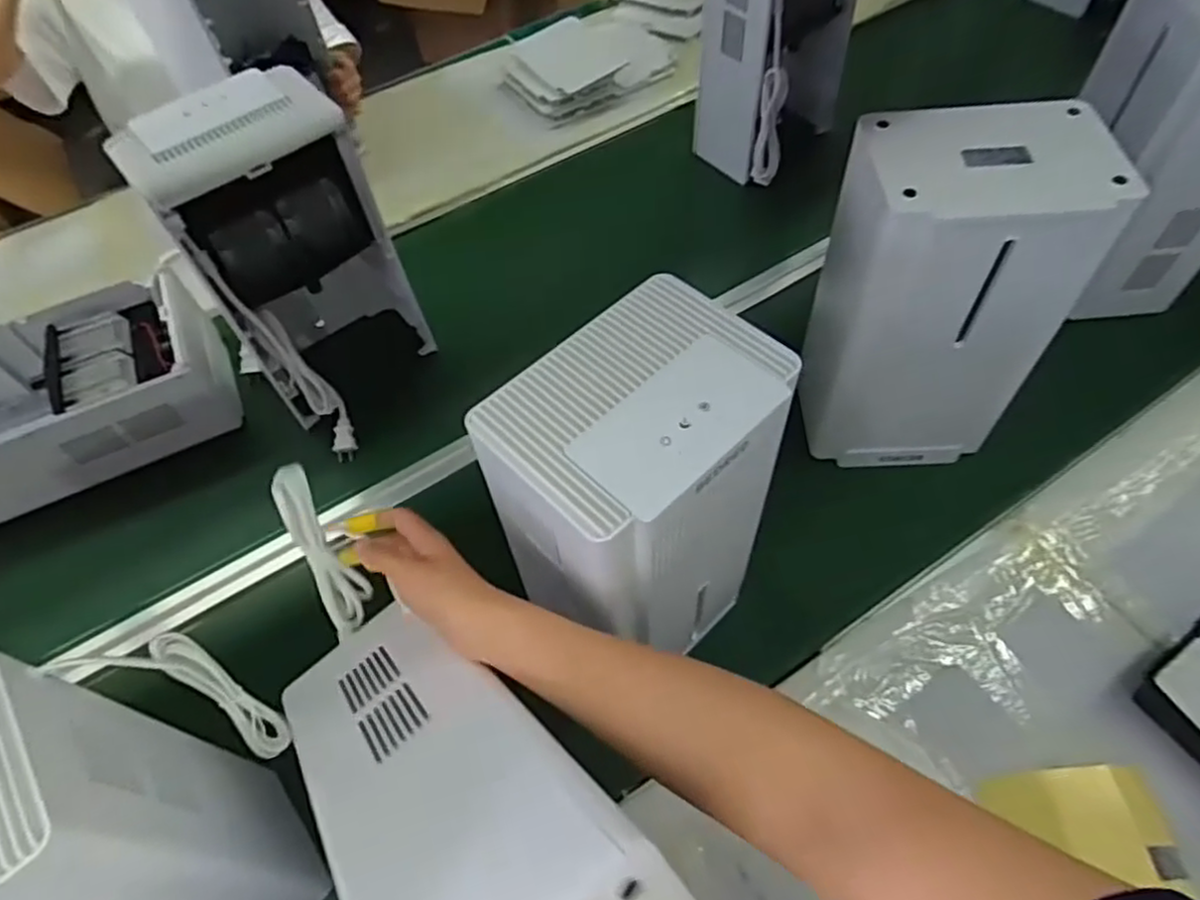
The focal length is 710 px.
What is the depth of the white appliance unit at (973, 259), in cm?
70.4
